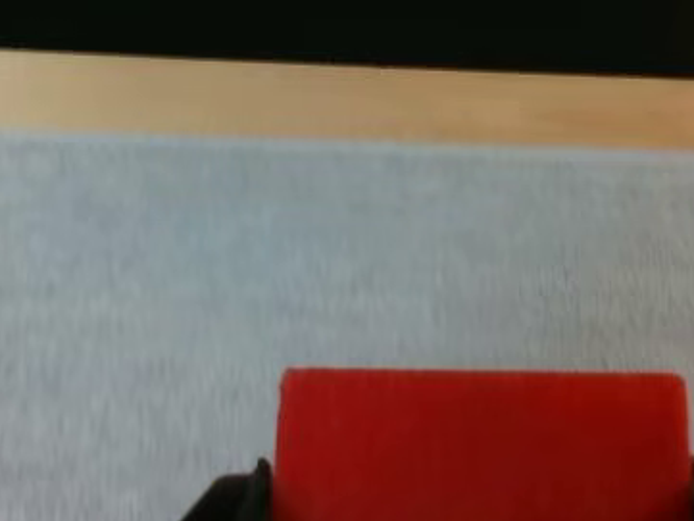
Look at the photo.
### Quick one: depth of the surface at x=14, y=279? [mm] Digits only.
449

### Camera distance of the surface at x=322, y=448? [mm] Digits only.
109

### depth from camera for the surface at x=579, y=247
[mm] Digits only.
423

### Now find how far the surface at x=60, y=410 is from the surface at x=404, y=189. [mm] Digits only.
148

